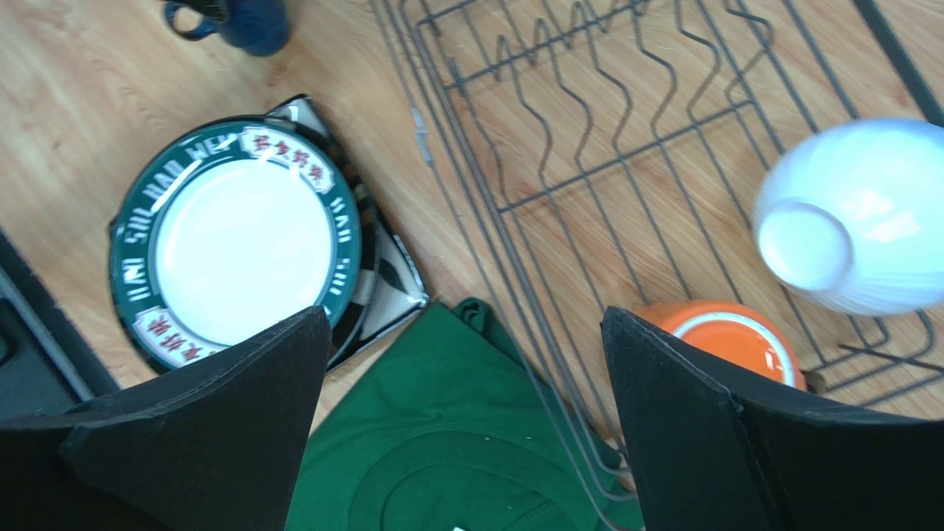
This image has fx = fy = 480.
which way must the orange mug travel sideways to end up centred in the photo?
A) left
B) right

A

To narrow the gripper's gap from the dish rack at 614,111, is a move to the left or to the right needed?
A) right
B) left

A

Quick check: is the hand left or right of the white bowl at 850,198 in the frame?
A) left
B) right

A

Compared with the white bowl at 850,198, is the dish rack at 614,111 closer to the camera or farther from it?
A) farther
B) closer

A

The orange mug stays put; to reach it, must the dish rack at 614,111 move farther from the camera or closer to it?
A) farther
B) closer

B

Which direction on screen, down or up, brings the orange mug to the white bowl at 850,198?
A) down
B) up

B

